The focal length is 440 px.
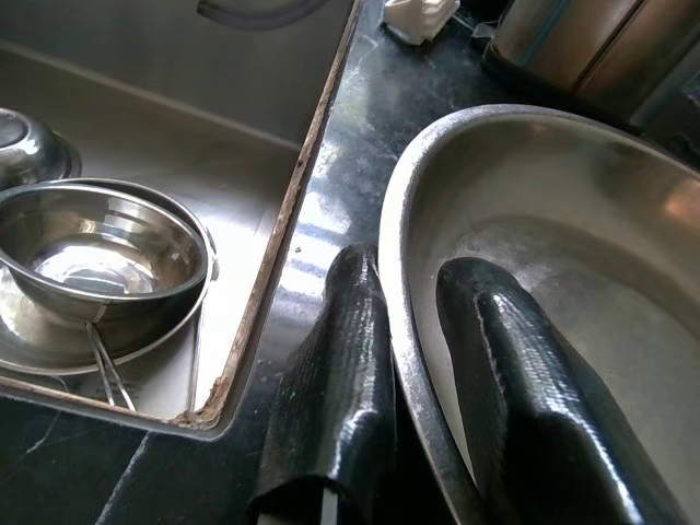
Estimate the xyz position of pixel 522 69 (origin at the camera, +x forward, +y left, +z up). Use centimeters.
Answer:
(26.6, -10.6, 11.6)

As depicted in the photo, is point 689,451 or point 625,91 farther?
point 625,91

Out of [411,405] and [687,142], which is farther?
[687,142]

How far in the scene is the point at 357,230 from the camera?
0.131 meters

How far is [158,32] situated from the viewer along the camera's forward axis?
0.440 meters

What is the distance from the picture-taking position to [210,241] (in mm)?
367

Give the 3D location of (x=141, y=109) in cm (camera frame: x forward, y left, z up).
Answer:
(46.9, 22.4, 16.0)

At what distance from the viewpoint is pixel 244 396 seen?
9.0cm

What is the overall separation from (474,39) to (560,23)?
0.055m

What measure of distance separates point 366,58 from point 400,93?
0.031 metres

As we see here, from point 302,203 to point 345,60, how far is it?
111mm

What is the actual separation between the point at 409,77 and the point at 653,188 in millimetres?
122

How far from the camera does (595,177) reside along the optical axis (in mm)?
174

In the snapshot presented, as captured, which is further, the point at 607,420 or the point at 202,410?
the point at 202,410

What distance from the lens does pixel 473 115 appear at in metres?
0.144

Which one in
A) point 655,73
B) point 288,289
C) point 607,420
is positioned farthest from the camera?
point 655,73

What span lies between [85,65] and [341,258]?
1.700 ft

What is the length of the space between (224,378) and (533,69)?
10.35 inches

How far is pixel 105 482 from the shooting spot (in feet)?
0.239

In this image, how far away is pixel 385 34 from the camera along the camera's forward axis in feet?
0.800

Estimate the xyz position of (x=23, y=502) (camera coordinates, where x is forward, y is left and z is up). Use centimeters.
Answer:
(6.8, 5.1, -3.8)

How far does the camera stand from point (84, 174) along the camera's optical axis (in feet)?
1.284

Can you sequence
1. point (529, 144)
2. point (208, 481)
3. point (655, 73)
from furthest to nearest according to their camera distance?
point (655, 73)
point (529, 144)
point (208, 481)
